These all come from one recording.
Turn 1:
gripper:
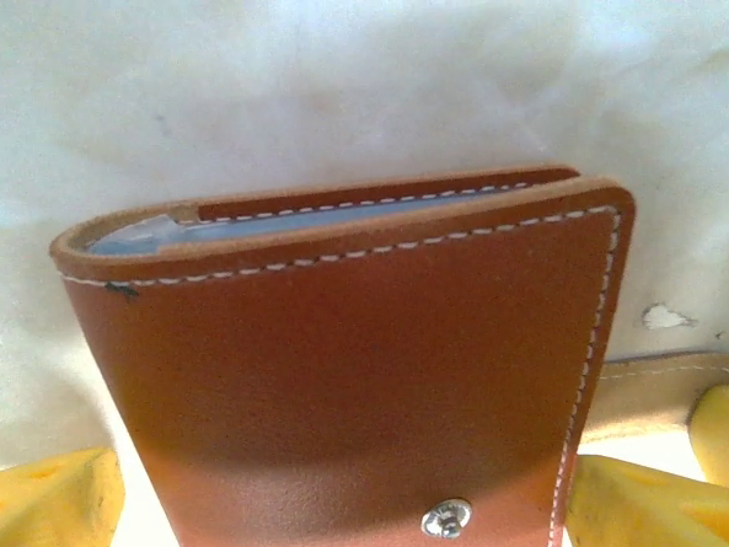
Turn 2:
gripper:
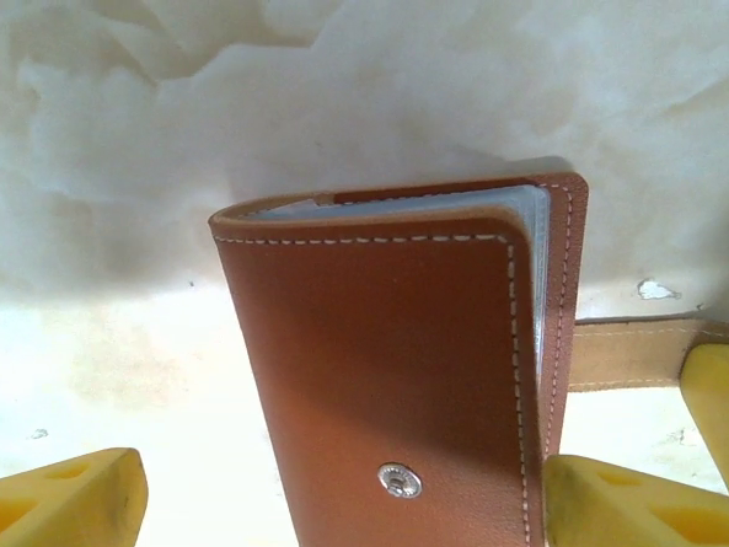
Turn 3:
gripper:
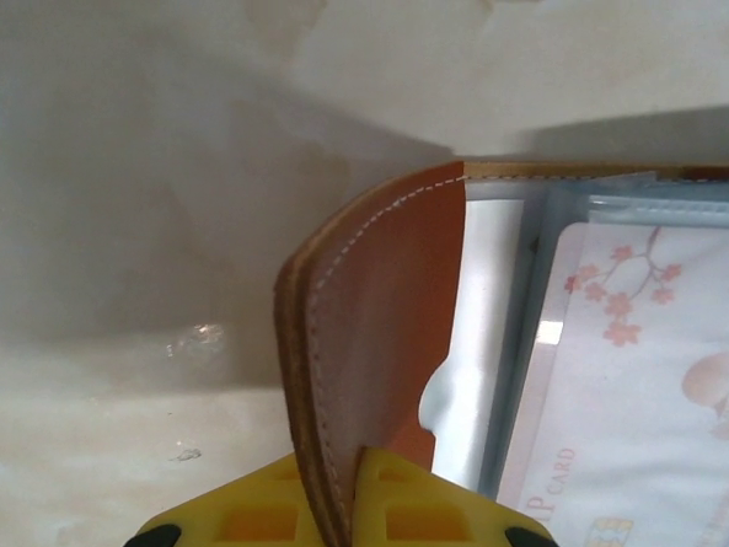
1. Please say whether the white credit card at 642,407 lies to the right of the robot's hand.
yes
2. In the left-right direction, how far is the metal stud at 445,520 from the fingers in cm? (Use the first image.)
right by 1.7
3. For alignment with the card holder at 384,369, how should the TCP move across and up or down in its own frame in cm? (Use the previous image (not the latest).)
right by 0.8, up by 2.0
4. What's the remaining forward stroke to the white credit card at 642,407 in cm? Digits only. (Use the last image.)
1.0
